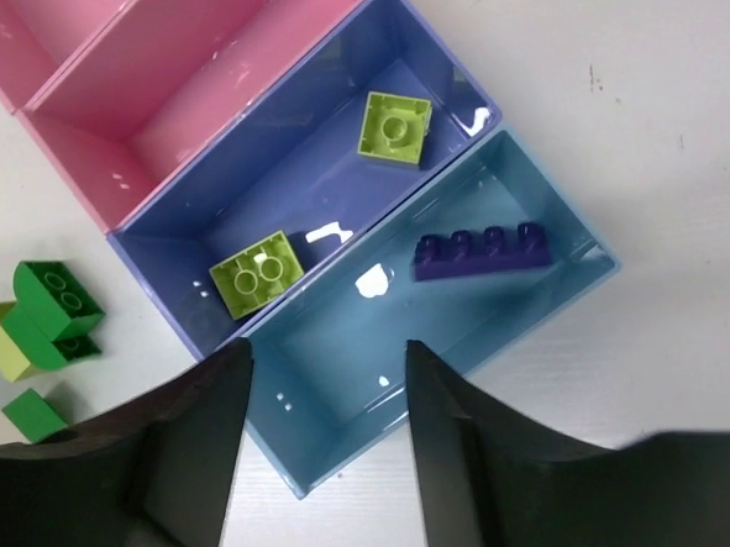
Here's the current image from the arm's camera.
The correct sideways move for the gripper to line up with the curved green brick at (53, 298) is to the left.
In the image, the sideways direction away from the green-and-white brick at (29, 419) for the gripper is right.
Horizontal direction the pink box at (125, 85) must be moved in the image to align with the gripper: right.
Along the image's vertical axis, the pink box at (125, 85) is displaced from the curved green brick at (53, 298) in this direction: up.
